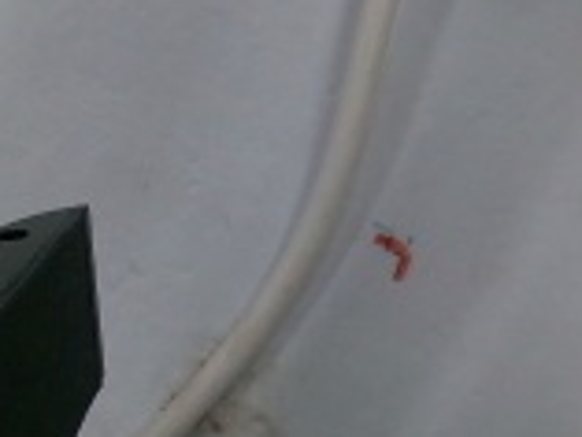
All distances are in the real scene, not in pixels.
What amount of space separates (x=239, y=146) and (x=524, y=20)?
0.068 metres

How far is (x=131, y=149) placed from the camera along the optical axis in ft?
0.594

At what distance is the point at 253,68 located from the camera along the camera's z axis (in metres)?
0.179

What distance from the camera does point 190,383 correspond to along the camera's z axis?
0.179 metres

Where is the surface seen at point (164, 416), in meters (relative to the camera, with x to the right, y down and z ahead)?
(-0.028, 0.044, 0.179)

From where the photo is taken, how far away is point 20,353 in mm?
85

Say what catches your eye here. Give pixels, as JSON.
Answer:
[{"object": "cable", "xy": [324, 201]}]

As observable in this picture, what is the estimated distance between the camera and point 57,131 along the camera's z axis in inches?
7.15

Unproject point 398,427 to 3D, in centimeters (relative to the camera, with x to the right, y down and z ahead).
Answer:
(2.4, 4.7, 18.0)

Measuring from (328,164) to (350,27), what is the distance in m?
0.031

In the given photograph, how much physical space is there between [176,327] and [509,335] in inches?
2.94

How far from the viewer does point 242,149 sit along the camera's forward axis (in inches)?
7.08

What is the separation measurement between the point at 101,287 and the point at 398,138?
74mm

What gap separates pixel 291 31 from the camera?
7.03 inches

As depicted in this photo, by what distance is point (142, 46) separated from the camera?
180mm
